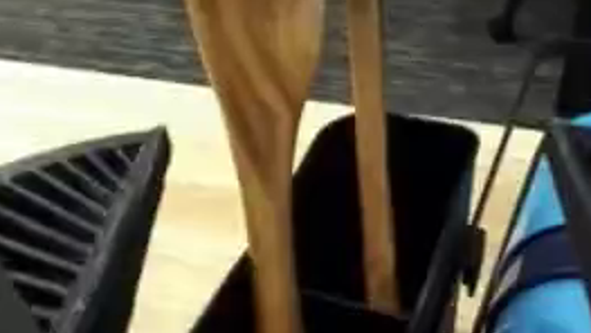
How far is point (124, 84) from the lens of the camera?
0.521m

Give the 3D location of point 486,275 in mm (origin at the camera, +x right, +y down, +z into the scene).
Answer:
(93, 53, 405)

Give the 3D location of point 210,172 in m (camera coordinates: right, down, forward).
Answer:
(-0.047, 0.002, 0.463)

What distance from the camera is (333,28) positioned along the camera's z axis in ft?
7.318

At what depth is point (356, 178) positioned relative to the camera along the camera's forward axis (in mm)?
297

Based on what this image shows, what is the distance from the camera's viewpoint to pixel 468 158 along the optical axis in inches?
10.89

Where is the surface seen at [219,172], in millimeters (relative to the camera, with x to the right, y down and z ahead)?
(-42, 2, 463)

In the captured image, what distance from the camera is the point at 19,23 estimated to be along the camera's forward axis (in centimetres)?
210.9

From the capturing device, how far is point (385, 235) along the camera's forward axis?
28.1 centimetres

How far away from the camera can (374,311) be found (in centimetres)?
23.4

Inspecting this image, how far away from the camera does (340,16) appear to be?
2275 mm

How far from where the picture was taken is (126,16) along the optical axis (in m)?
2.147

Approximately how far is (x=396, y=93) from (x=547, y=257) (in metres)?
1.740

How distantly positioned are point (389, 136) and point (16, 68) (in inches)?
12.89
